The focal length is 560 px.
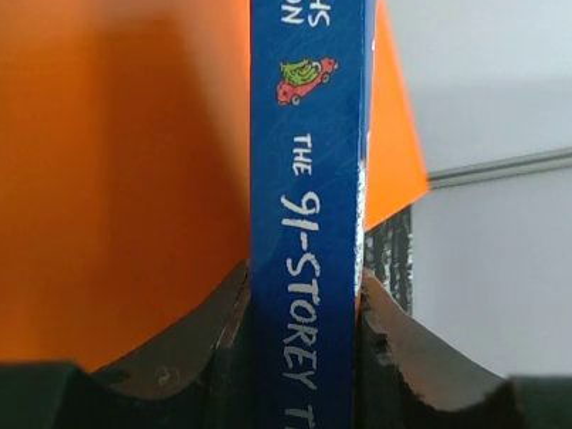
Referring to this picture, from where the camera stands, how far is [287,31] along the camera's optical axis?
10.2cm

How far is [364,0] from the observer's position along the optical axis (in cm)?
9.6

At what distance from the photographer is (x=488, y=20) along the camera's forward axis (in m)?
0.641

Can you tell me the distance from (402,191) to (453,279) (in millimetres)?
748

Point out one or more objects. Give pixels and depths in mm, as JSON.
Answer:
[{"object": "shelf", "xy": [44, 105], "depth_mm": 181}]

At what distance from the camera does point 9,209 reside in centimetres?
16.8

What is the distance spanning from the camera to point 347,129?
0.335 ft

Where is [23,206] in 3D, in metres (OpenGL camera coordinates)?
(-0.080, 0.003, -0.172)

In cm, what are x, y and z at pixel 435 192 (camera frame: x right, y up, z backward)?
(30.6, 4.5, -111.9)

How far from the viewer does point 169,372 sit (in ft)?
0.234

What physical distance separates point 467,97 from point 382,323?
0.812 metres

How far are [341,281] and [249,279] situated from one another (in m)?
0.020

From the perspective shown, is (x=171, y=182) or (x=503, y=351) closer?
(x=171, y=182)

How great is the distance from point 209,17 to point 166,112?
0.179 feet

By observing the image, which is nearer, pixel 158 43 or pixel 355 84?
pixel 355 84

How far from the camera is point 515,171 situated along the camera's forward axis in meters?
1.016

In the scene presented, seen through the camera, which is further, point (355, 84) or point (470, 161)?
point (470, 161)

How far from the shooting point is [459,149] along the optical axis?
1043 mm
